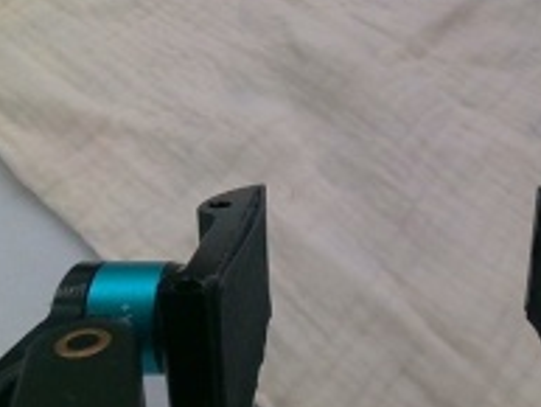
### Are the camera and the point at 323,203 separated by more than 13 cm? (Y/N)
Y

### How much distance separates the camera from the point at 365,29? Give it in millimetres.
Around 264 mm

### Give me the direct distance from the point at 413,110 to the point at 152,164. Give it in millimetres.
Around 101 mm

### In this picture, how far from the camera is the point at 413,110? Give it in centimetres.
Around 23.6 cm

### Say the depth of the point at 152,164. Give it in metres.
Around 0.221 m

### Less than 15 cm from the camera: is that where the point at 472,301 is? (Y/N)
N

